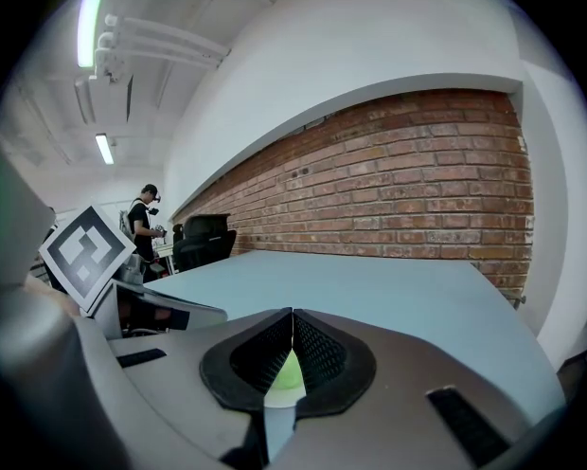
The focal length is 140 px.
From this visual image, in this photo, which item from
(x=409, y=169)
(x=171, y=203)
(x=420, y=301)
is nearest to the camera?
(x=420, y=301)

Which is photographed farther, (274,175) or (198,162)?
(198,162)

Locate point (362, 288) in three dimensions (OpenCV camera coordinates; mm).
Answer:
(186, 145, 351)

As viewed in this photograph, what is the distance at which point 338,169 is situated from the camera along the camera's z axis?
1.949ft

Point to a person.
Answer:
(139,219)

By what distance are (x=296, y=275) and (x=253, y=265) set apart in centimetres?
26.5

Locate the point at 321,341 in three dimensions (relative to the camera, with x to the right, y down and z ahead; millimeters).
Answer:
(16, 62, 71)

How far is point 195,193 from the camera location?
4.938 ft

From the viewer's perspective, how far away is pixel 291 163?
739 millimetres

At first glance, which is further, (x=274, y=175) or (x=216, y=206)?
(x=216, y=206)

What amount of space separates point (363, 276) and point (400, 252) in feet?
0.739

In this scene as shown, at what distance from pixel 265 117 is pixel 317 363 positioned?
0.910 m

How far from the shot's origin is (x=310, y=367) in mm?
76

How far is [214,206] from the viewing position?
1.408m

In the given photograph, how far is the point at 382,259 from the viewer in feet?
1.694

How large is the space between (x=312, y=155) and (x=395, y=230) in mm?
509

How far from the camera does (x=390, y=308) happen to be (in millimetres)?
249

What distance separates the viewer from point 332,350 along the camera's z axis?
2.45 inches
